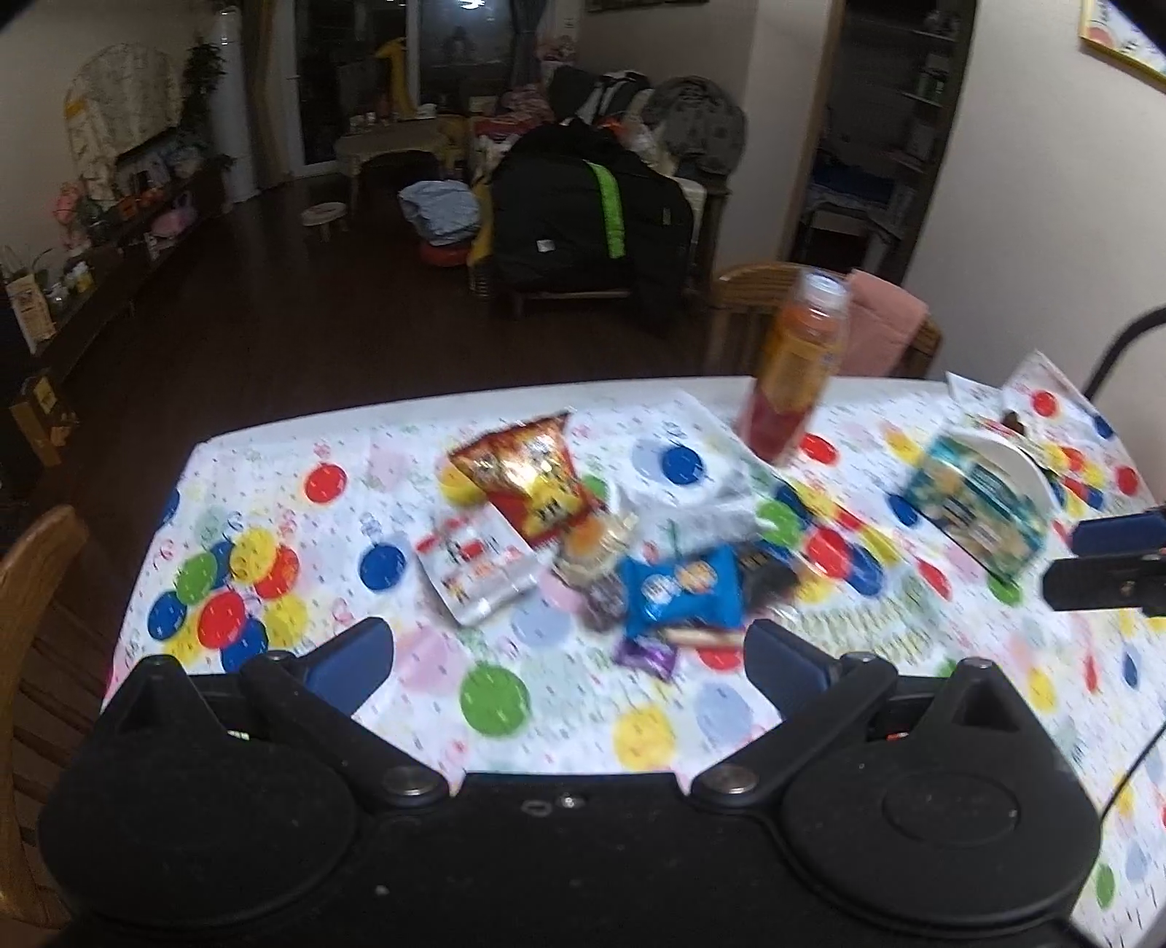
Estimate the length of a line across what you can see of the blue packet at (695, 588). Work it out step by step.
Actual size ≈ 8.1 cm
Endpoints: (628, 595), (740, 585)
Size in the image = √((740 - 628)² + (595 - 585)²) = 112 px
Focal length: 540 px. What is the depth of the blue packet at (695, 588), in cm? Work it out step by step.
Distance from the camera = focal length · actual size / size in the image = 540 · 8.1 / 112 = 39.1 cm
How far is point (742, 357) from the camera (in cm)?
90.7
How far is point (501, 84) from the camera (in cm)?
354.7
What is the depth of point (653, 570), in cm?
38.1
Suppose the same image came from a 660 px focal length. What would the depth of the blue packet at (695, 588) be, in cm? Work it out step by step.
Distance from the camera = focal length · actual size / size in the image = 660 · 8.1 / 112 = 47.7 cm
